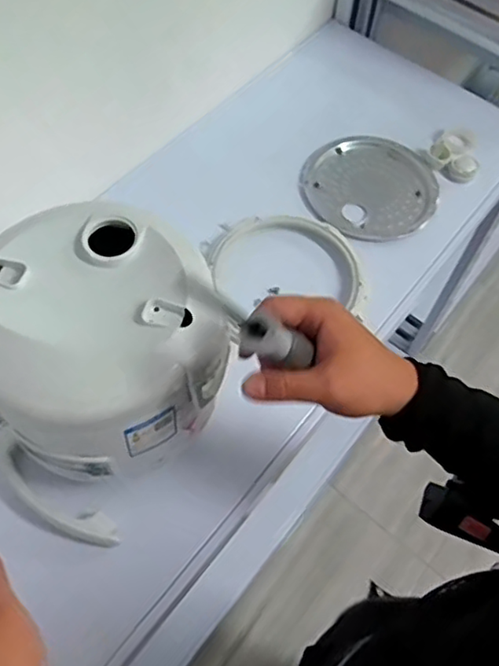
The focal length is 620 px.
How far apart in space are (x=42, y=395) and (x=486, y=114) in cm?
84.9

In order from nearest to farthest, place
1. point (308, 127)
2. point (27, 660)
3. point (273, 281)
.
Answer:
point (27, 660) → point (273, 281) → point (308, 127)

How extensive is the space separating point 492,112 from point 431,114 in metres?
0.104

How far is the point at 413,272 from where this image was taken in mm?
1518

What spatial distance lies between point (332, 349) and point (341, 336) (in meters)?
0.012

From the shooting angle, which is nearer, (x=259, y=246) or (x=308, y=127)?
(x=259, y=246)

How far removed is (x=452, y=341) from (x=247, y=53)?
1.350 m

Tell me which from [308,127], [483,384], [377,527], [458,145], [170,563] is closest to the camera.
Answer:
[170,563]

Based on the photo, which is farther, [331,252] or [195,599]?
[195,599]

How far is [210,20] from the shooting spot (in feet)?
3.217

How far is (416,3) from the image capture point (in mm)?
1012

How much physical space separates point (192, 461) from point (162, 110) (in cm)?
66.6

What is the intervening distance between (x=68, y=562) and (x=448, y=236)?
104.5cm

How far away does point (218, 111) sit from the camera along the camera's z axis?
108.9 centimetres

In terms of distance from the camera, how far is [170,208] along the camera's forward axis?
1.187 metres

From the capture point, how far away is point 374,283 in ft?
5.254

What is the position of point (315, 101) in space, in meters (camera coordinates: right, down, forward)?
(0.120, -0.421, 1.083)

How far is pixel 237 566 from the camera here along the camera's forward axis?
1359mm

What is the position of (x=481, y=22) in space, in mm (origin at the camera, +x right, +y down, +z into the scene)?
(372, -499, 937)

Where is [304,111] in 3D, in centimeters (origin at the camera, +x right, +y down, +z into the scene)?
(10.1, -40.9, 109.8)

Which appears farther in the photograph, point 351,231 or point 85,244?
point 351,231

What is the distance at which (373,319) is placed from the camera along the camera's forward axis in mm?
1685

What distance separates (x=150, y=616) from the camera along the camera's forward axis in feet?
2.103
